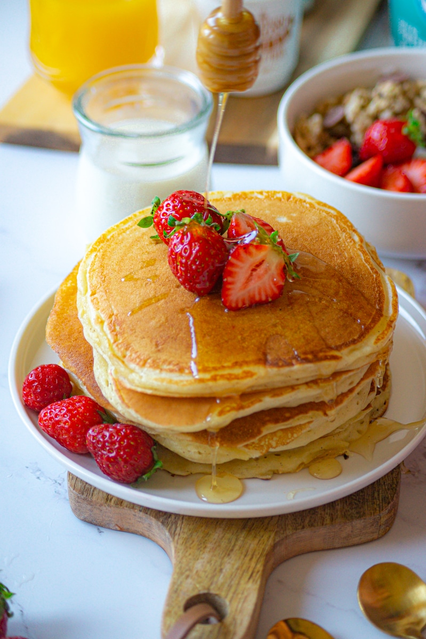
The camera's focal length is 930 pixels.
Has the glass milk jar got more than 19 centimetres of space between it and the camera? Answer: Yes
Measure how far the glass milk jar seen at 138,141 and the whole strawberry seen at 179,211 are from each other. Roughly is fine. Don't use digits. Answer: Nine centimetres
How far does the camera sit from the pancake seen at 166,406? Roughly is fine. Don't use digits. Answer: Thirty-eight centimetres
Measure the straight-line distance from the sliced strawberry seen at 252,276 to the pancake seen at 166,406. Roughly is fine. Don't use digits. Answer: Six centimetres
Which has the lower depth value, the top pancake seen at 249,337 or the surface at 179,59? Answer: The top pancake seen at 249,337
What's the depth to the sliced strawberry seen at 252,276? Roughly is fine. Don't use digits. Answer: Thirty-eight centimetres
Find the depth of the whole strawberry seen at 179,211. Roughly is fine. Don't use digits. Answer: Forty centimetres
Where along the depth axis is the surface at 77,530, counting from the camera? Roughly is fine. Don't use digits. Answer: Forty centimetres
